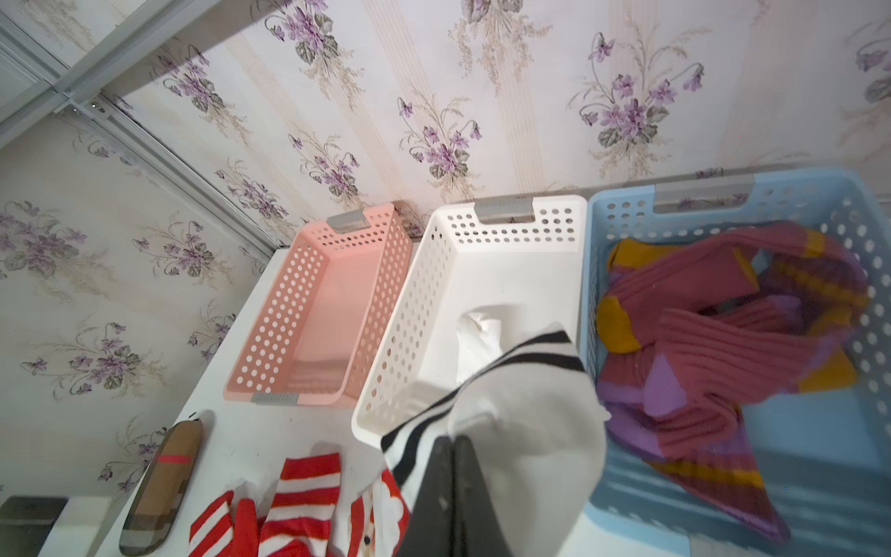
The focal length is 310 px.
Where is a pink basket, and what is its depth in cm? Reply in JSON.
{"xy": [311, 349], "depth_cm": 51.9}
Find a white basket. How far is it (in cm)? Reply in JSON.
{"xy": [506, 271], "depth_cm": 44.9}
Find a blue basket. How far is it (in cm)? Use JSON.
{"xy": [790, 432], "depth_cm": 25.7}
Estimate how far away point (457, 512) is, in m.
0.069
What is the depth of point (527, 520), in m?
0.100
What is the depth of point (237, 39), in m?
0.393
